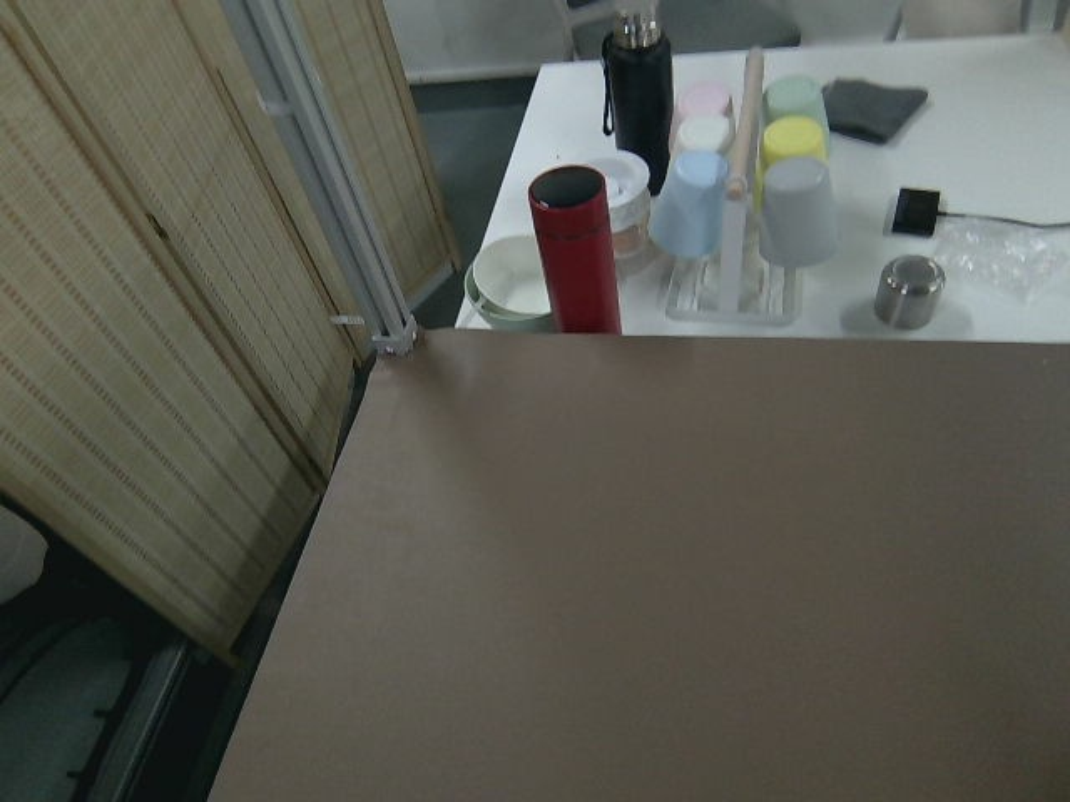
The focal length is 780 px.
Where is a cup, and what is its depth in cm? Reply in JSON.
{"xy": [796, 224], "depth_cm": 67.4}
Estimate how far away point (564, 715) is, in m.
0.458
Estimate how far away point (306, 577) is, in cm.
53.6
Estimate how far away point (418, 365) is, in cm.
64.2
